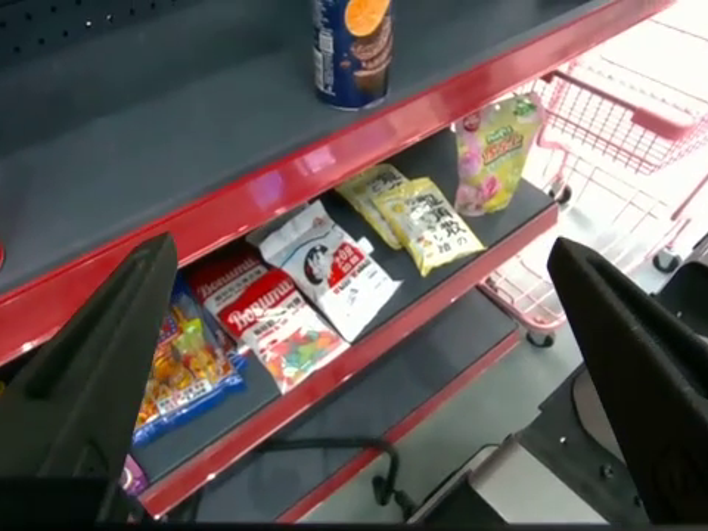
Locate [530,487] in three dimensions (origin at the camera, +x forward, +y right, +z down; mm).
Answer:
(321, 116, 146)

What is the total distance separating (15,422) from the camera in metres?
0.070

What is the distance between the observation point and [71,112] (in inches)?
16.48

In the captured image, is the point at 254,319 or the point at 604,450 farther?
the point at 254,319

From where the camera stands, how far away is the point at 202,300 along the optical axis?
0.756 meters

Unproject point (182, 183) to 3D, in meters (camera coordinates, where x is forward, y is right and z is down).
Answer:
(0.357, -0.128, -0.061)

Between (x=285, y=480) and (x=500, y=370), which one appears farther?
(x=500, y=370)

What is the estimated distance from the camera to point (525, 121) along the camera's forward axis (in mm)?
837

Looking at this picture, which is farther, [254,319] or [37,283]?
[254,319]

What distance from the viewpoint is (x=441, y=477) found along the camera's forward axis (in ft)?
3.549

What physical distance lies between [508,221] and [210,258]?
543 mm

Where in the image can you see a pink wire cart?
(657,120)

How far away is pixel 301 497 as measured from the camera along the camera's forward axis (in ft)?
3.181

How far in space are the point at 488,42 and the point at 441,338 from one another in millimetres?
825

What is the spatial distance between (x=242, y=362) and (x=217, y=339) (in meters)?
0.050

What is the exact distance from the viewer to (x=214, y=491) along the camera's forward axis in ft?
3.131

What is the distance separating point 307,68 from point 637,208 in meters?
1.395

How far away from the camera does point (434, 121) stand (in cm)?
45.4
